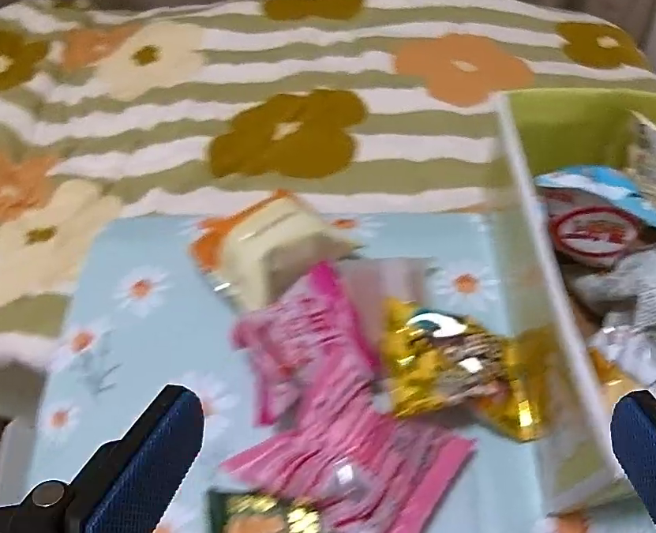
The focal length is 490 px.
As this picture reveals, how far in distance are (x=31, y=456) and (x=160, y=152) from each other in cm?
61.0

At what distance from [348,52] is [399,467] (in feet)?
3.087

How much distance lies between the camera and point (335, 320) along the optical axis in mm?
349

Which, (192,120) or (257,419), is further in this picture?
(192,120)

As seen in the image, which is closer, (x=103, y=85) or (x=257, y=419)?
(x=257, y=419)

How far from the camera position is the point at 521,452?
30.9cm

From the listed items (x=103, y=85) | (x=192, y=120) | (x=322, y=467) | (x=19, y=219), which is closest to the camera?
(x=322, y=467)

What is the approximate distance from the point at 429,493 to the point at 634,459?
21.2 cm

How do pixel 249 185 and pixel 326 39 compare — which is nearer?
pixel 249 185

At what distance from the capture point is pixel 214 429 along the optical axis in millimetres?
346

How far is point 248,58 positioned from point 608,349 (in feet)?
3.236

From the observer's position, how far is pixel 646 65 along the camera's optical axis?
3.055ft

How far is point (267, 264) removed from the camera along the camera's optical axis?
0.371 m

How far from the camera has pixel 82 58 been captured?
1085 mm

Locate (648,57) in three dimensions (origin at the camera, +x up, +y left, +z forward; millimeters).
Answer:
(660, -969, 1164)

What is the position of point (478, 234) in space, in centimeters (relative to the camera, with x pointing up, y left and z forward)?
(3.1, -14.2, 44.5)

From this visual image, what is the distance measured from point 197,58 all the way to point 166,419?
1.083 metres

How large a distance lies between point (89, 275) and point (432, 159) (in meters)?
0.565

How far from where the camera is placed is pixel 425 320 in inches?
12.63

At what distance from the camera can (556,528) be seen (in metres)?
0.271

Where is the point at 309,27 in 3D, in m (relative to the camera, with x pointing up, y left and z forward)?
(0.572, 0.062, 1.074)

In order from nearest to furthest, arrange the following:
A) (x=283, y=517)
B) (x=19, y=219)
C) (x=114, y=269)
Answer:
(x=283, y=517)
(x=114, y=269)
(x=19, y=219)

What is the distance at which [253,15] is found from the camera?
3.634 feet
